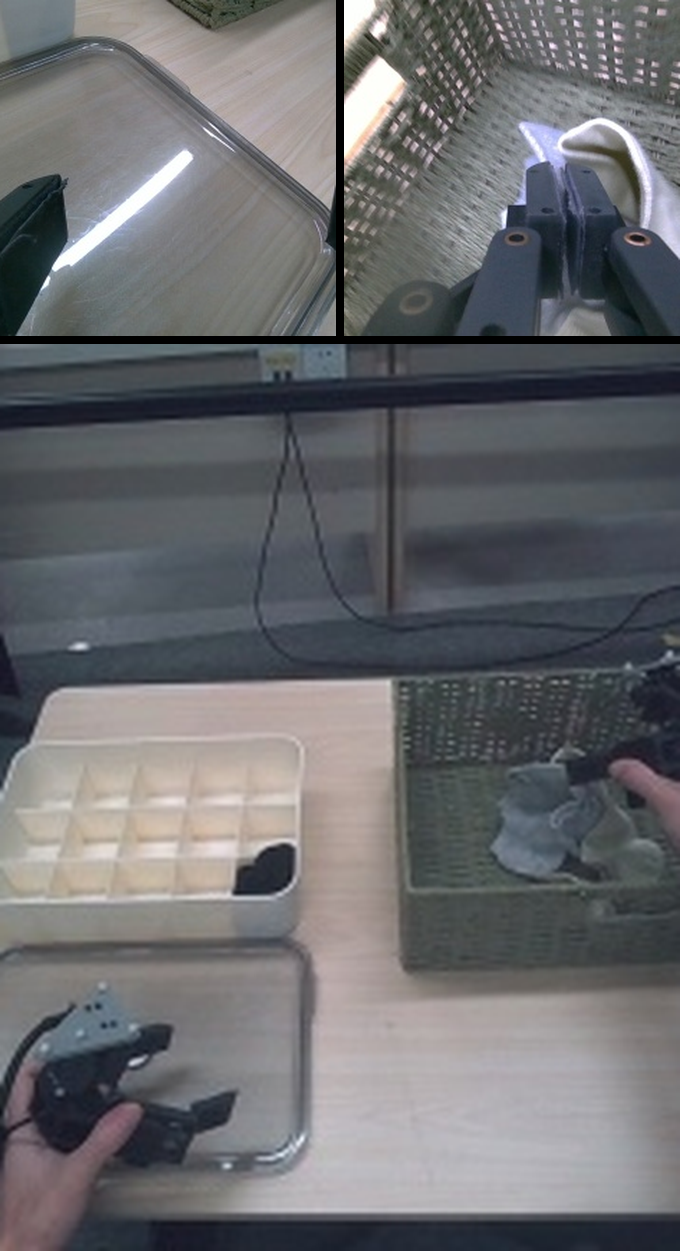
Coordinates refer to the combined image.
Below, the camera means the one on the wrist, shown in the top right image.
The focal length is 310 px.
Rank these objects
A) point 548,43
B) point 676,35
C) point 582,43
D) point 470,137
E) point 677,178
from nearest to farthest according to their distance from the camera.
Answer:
1. point 676,35
2. point 677,178
3. point 582,43
4. point 548,43
5. point 470,137

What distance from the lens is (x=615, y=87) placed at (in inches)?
9.32

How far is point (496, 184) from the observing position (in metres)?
0.239

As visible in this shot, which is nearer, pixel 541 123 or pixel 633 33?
pixel 633 33

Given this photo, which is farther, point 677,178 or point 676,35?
point 677,178

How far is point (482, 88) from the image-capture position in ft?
0.925

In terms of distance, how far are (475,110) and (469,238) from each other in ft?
0.371

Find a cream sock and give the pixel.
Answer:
(628,177)

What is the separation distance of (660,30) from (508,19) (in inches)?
4.63

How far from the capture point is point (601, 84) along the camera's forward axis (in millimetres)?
242

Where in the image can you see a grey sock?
[537,138]

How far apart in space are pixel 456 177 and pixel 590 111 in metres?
0.117

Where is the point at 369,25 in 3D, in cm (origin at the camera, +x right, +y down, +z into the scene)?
(-8.2, -8.3, 18.4)

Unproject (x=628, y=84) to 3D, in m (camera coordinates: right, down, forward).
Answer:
(0.088, -0.063, 0.228)

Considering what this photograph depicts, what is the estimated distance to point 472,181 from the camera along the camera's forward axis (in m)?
0.247

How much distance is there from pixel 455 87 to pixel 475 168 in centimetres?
6.8

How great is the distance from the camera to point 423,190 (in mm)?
259

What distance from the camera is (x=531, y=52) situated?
264 millimetres

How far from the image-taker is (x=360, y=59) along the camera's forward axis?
187 mm
